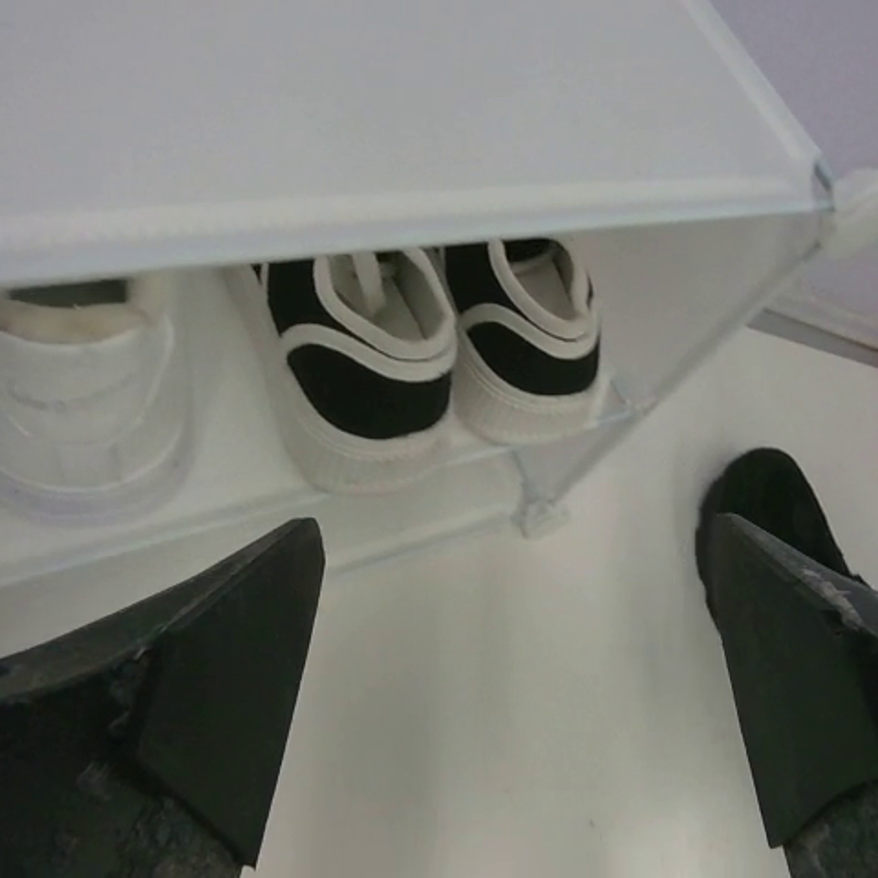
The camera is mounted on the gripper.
In 'from the camera, the white sneaker at <70, 374> is on the ___ of the black sneaker at <352, 330>', which option is incorrect, left or right?
Right

Which way would a fan aimed from the black sneaker at <352, 330> at the white sneaker at <70, 374> push the air, left or right as seen by the camera?
Left

